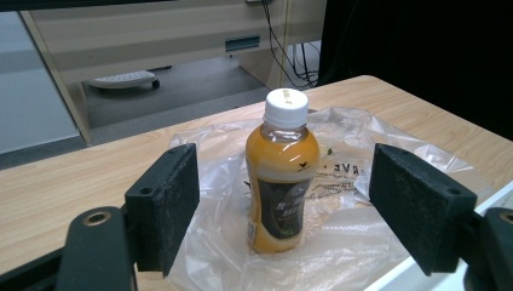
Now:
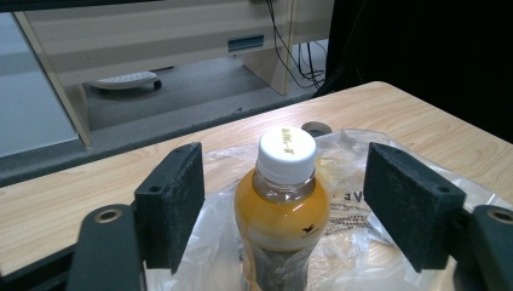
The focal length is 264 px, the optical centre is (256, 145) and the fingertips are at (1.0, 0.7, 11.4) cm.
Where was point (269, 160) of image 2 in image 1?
[274, 109]
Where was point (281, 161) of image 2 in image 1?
[283, 109]
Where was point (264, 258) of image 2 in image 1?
[268, 194]
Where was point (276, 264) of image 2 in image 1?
[278, 199]
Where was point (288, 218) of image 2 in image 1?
[288, 155]
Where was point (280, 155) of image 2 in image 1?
[283, 105]
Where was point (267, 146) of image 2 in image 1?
[273, 99]
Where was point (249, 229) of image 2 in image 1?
[258, 169]
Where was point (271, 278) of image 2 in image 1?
[274, 215]
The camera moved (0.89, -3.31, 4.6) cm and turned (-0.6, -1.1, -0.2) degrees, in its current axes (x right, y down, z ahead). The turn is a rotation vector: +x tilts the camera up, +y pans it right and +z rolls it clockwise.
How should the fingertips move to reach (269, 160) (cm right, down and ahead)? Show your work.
Match in image 1: (274, 109)
Lens distortion: small
With the camera's turn undone = (274, 109) rotated by (0.6, 1.1, 0.2) degrees = (279, 106)
Disparity in y = 106 - 160 = -54 px
Pixels from centre = 106 - 145 = -39 px
Depth = (focal length * move down - pixels from centre * move ahead) / disparity = (264 * (-3.31) - (-39) * 4.6) / (-54) = (-873.84 - (-179.4)) / (-54) = -694.44 / (-54) = 12.9 cm
Right of the camera = (x - centre x) * depth / focal length = (269 - 256) * 12.9 / 264 = 0.6 cm
Down from the camera = (y - centre y) * depth / focal length = (160 - 145) * 12.9 / 264 = 0.7 cm
From the fingertips = (right, down, depth) - fingertips = (0.6, 0.7, 12.9) - (1.0, 0.7, 11.4) = (-0.4, 0.0, 1.5) cm
Would closing now pinch that exact spot? maybe
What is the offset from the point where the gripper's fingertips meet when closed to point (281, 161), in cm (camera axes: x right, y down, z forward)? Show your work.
Match in image 1: (283, 109)
Lens distortion: small
With the camera's turn undone = (283, 109) rotated by (0.6, 1.1, 0.2) degrees = (288, 106)
Disparity in y = 106 - 161 = -55 px
Pixels from centre = 106 - 145 = -39 px
Depth = (focal length * move down - pixels from centre * move ahead) / disparity = (264 * (-3.31) - (-39) * 4.6) / (-55) = (-873.84 - (-179.4)) / (-55) = -694.44 / (-55) = 12.6 cm
Right of the camera = (x - centre x) * depth / focal length = (281 - 256) * 12.6 / 264 = 1.2 cm
Down from the camera = (y - centre y) * depth / focal length = (161 - 145) * 12.6 / 264 = 0.8 cm
From the fingertips = (right, down, depth) - fingertips = (1.2, 0.8, 12.6) - (1.0, 0.7, 11.4) = (0.2, 0.1, 1.2) cm
Would closing now pinch that exact spot? maybe
